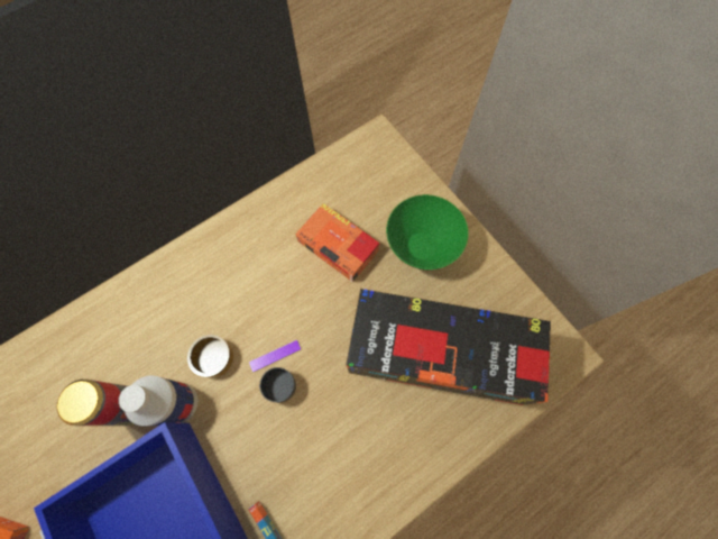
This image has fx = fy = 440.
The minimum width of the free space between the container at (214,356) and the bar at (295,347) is 2.5 cm.
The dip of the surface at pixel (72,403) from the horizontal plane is 0°.
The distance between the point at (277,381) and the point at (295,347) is 5.5 cm.
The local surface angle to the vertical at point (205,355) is 90°.
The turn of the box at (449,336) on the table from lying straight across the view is 10°.
